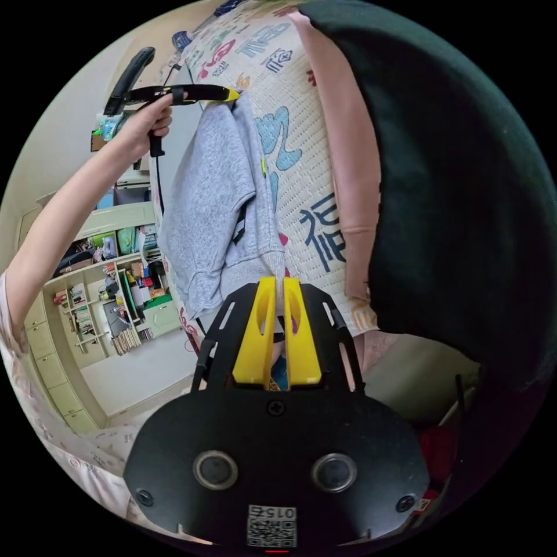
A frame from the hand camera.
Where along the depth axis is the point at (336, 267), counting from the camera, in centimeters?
around 22.1 cm
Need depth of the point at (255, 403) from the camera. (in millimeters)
around 46 mm
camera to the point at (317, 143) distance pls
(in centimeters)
around 17.3 cm
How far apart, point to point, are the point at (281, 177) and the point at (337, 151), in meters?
around 0.107 m
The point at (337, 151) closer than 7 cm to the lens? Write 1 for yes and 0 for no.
0
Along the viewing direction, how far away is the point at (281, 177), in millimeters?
around 225 mm
